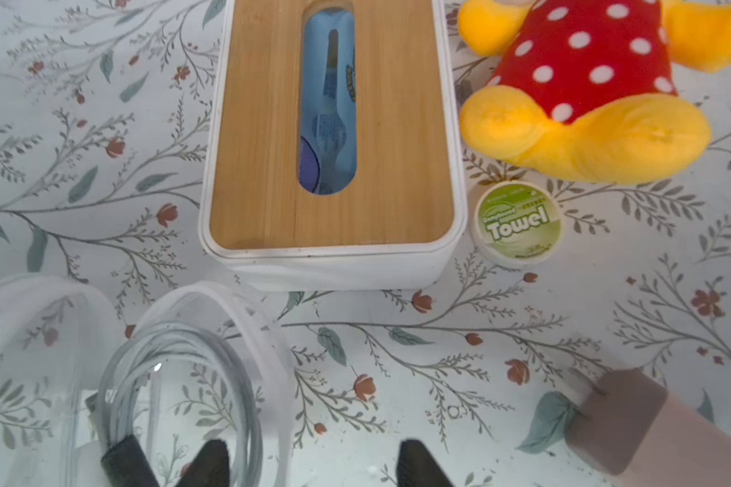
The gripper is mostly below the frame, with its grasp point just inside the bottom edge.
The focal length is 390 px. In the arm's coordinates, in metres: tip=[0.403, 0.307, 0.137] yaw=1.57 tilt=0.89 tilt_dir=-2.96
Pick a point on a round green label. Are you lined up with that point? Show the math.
Round green label: pixel (516, 215)
Going straight down, the gripper lands at: (362, 442)
Gap right in the image ≈ 0.089 m
Gap up in the image ≈ 0.107 m
Image right, in the arm's axes = (cos(yaw), sin(yaw)) = (cos(1.57), sin(1.57)) = (0.001, 1.000)
Image up, in the arm's axes = (-sin(yaw), cos(yaw)) = (-1.000, 0.001)
Move = gap right × image right + gap up × image up = 0.089 × (0.001, 1.000) + 0.107 × (-1.000, 0.001) = (-0.107, 0.089) m
Goal = tip + move = (0.403, 0.307) + (-0.107, 0.089) = (0.296, 0.396) m
Length of the move = √((-0.107)² + 0.089²) = 0.139 m
Lined up (within 0.02 m)? 0.139 ≥ 0.02, so no
